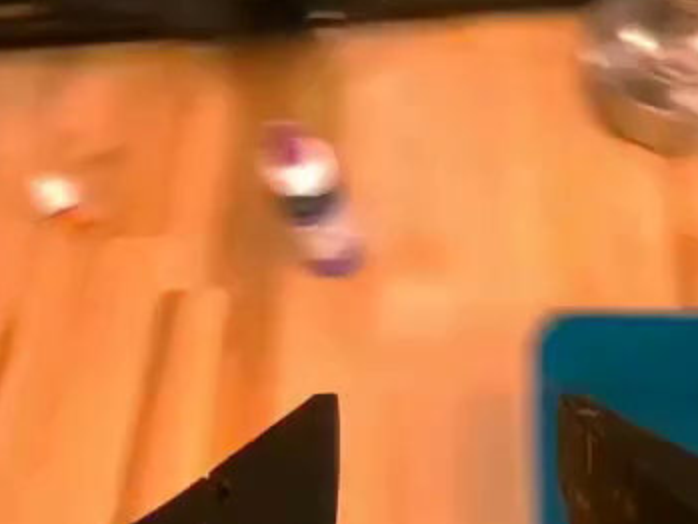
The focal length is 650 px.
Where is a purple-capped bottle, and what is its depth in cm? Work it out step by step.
Position in the image: (299, 163)
Edge pixels: (283, 211), (338, 184)
Size in the image = √((338 - 283)² + (211 - 184)²) = 61 px
Physical size ≈ 3.2 cm
Distance from the camera = focal length × physical size / size in the image = 650 × 3.2 / 61 = 34.1 cm
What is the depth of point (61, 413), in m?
0.387
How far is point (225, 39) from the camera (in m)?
0.508
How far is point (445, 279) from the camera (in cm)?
39.2
